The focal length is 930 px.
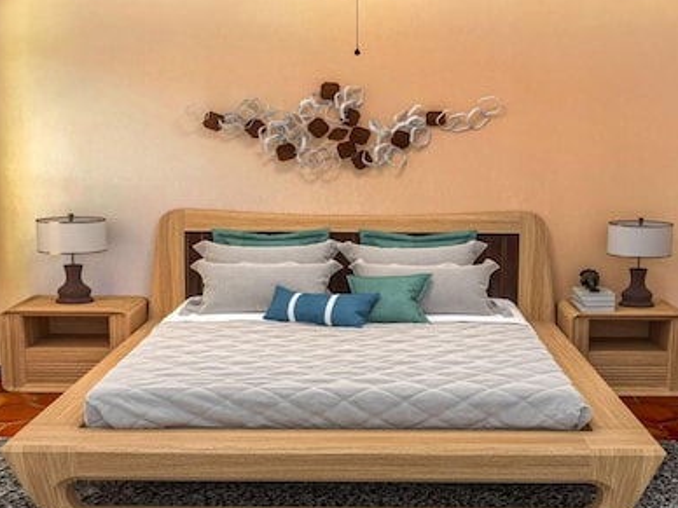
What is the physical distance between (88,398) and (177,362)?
47cm

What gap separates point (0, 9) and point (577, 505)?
411 centimetres

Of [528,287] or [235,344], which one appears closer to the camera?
[235,344]

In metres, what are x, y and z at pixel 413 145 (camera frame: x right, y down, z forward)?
(0.43, -0.63, 5.36)

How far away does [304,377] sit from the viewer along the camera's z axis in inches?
144

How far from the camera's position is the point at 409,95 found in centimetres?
533

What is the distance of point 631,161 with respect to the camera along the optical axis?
5.32 metres

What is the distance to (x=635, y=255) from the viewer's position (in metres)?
4.96

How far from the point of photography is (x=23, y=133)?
547 centimetres

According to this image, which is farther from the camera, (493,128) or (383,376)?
(493,128)

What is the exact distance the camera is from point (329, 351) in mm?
4067

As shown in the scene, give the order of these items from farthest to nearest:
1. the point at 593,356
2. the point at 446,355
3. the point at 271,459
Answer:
the point at 593,356 > the point at 446,355 > the point at 271,459

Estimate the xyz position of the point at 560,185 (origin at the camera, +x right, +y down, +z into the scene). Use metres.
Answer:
(1.29, -0.40, 5.36)

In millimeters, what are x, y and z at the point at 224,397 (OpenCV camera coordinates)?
(-437, 549, 3552)

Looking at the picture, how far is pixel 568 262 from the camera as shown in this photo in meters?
5.42

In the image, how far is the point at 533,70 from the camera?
529 centimetres

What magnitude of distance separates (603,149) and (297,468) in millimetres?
2926

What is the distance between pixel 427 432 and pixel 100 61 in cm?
310

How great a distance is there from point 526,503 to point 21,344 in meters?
2.98

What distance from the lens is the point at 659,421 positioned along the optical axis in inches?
183

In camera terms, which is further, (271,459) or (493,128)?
(493,128)

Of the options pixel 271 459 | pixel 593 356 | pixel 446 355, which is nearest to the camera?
pixel 271 459

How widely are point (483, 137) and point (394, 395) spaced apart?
2273 mm
